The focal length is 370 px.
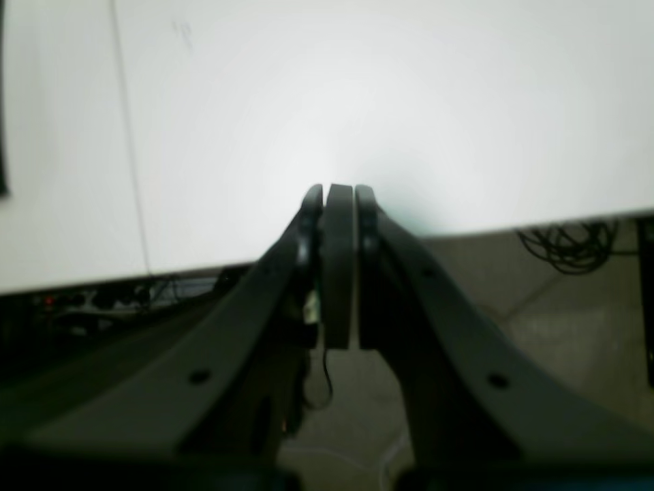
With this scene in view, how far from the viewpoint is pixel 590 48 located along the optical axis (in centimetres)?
16.4

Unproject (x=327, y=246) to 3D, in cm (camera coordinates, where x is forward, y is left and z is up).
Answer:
(8.8, 0.0, 0.0)

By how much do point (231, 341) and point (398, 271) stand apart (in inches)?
1.56

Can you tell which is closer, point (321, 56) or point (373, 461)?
point (321, 56)

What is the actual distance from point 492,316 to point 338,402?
436 mm

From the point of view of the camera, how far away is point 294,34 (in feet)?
0.594

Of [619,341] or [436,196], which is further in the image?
[619,341]

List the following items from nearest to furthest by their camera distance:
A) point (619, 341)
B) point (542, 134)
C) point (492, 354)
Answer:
1. point (492, 354)
2. point (542, 134)
3. point (619, 341)

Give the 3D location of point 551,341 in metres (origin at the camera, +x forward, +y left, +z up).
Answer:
(0.864, -0.539, -0.231)

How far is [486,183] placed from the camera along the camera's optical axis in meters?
0.173

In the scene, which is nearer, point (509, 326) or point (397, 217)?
point (397, 217)

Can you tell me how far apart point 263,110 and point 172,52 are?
0.055 meters

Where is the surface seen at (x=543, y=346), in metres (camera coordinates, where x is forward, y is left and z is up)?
(0.867, -0.522, -0.243)

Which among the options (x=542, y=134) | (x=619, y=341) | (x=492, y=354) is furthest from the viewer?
(x=619, y=341)

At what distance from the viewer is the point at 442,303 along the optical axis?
74 millimetres

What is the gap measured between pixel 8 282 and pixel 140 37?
0.487 feet

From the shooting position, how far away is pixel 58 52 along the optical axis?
7.79 inches

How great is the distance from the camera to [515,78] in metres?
0.169

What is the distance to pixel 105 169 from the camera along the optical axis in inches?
7.78

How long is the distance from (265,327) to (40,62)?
0.218 meters

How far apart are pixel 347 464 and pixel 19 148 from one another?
3.271 feet

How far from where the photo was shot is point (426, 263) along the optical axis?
0.085m

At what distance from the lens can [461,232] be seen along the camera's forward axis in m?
0.177
